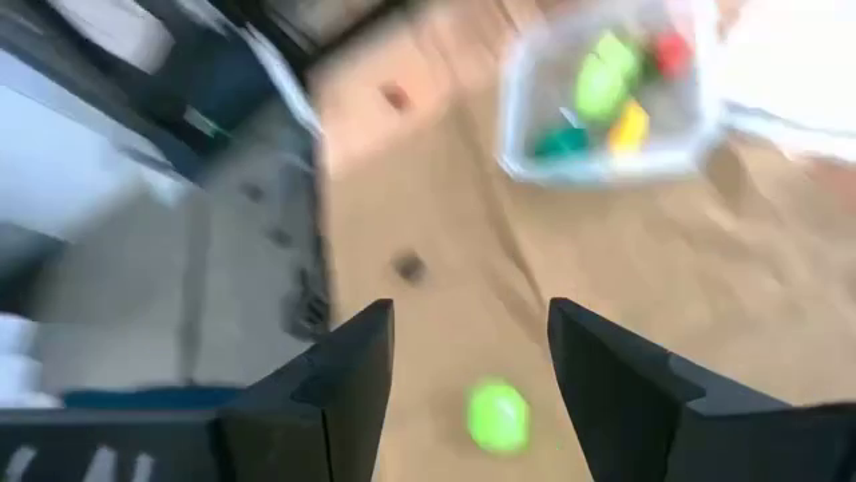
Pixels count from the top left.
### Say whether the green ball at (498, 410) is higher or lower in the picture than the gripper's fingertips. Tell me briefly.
The green ball at (498, 410) is lower in the picture.

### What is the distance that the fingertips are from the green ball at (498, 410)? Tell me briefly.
About 25.8 cm from the green ball at (498, 410).

